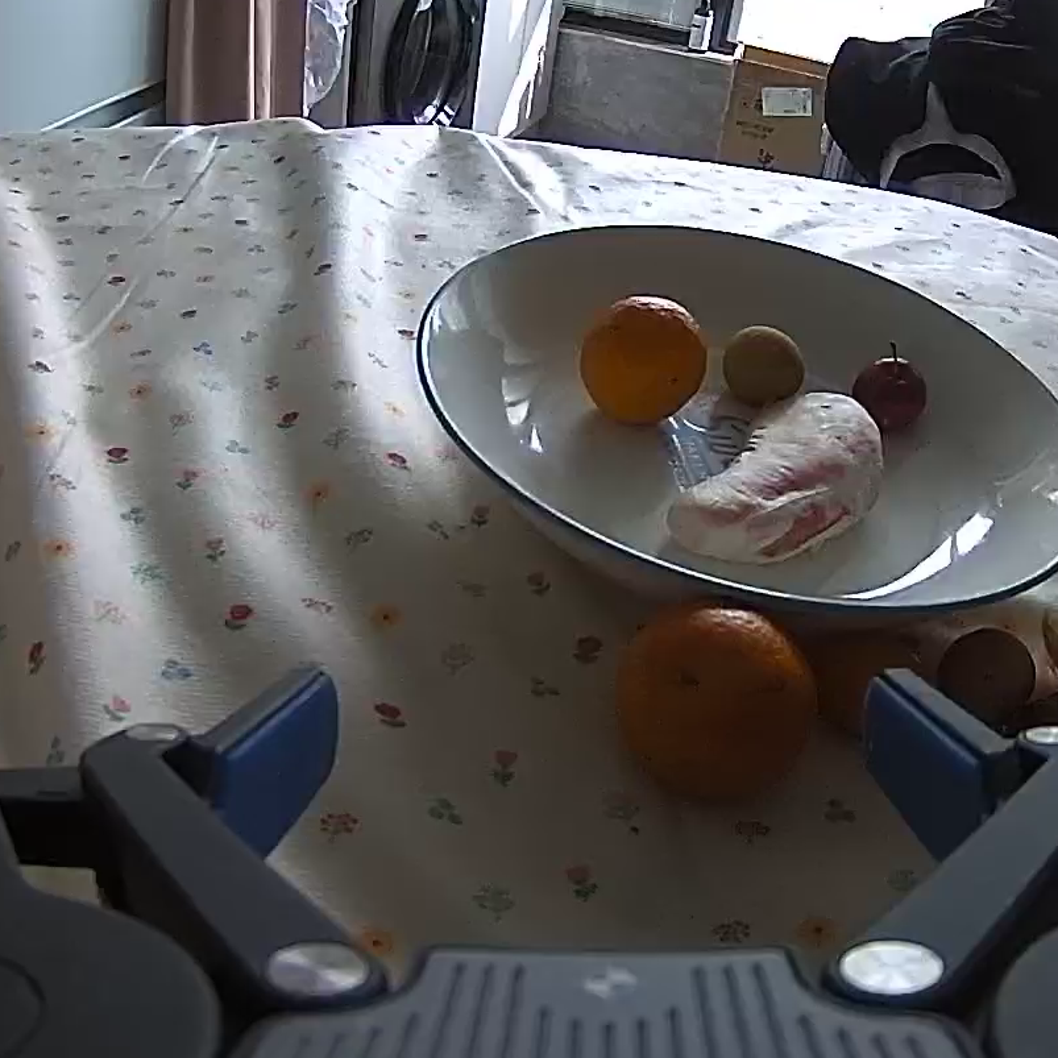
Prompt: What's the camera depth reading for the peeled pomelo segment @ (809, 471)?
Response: Approx. 26.7cm.

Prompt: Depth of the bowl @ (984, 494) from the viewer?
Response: Approx. 28.7cm.

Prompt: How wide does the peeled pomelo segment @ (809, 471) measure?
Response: Approx. 3.5cm.

